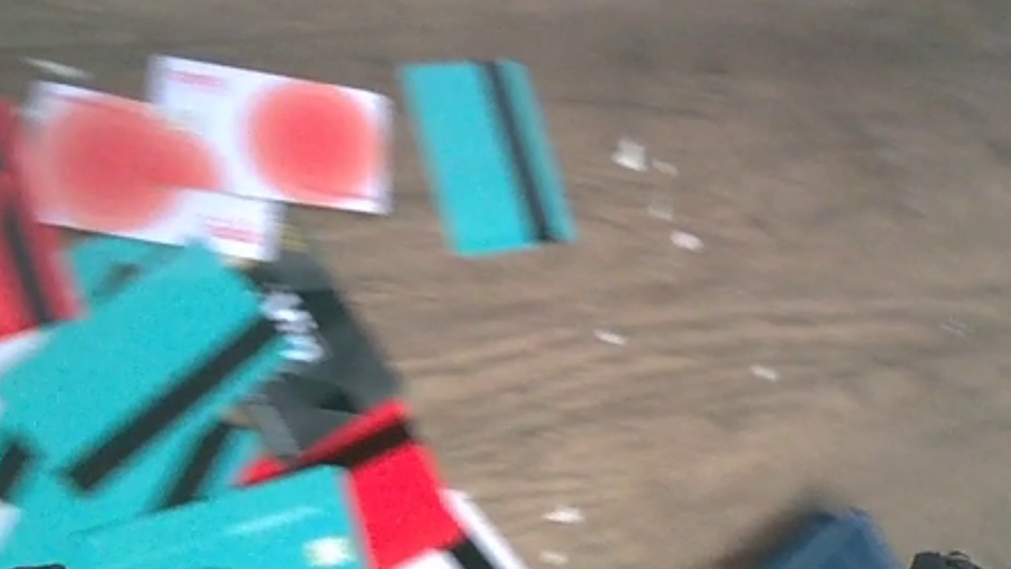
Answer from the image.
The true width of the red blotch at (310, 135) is 5.0 centimeters.
